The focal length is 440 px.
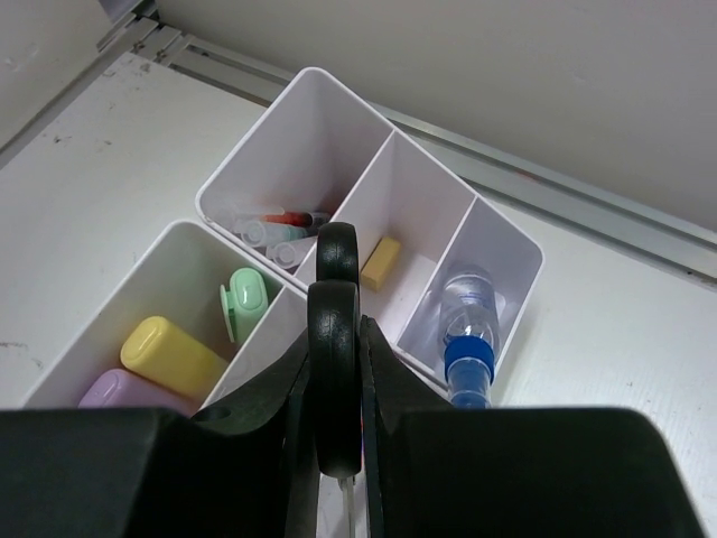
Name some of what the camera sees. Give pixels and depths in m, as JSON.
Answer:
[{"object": "black-handled scissors", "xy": [336, 254], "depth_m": 0.107}, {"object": "lilac-pink stick", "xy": [119, 395], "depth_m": 0.169}, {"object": "white organizer", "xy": [263, 136], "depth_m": 0.203}]

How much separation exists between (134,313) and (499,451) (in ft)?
0.581

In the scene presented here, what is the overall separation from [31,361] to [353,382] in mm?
298

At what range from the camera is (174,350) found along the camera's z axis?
0.184 metres

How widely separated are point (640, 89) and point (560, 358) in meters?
0.195

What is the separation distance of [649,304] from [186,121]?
1.265 feet

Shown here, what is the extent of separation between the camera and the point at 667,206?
350 mm

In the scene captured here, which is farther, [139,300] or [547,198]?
[547,198]

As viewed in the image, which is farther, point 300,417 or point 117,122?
point 117,122

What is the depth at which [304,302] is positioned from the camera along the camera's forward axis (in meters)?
0.193

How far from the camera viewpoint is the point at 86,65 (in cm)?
41.7

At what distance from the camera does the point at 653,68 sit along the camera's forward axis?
292 mm

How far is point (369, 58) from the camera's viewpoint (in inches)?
15.45

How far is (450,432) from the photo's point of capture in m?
0.033

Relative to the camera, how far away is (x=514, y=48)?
1.069 feet

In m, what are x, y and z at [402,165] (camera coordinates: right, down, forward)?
(0.023, -0.058, 0.240)

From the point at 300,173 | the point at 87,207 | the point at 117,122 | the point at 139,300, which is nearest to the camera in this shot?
the point at 139,300

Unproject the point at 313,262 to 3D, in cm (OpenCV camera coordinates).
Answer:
(-2.1, -0.4, 19.8)
